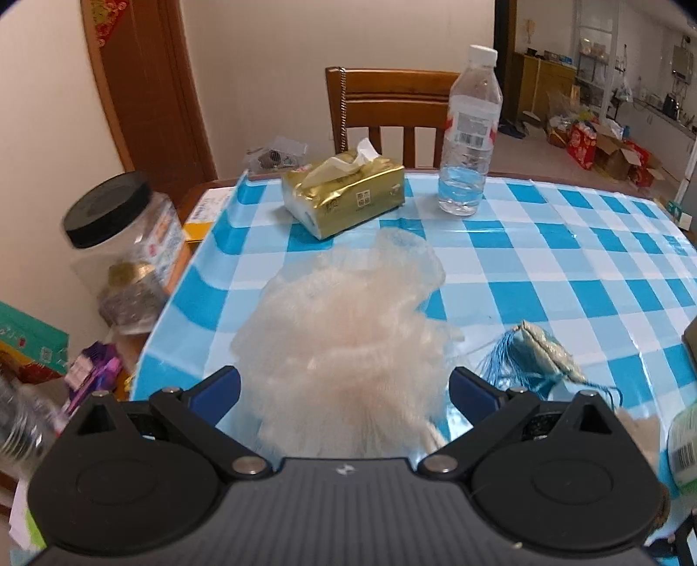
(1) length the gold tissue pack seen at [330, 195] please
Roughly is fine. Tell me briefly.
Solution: close to 15 cm
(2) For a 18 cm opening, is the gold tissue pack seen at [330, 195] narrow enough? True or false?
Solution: True
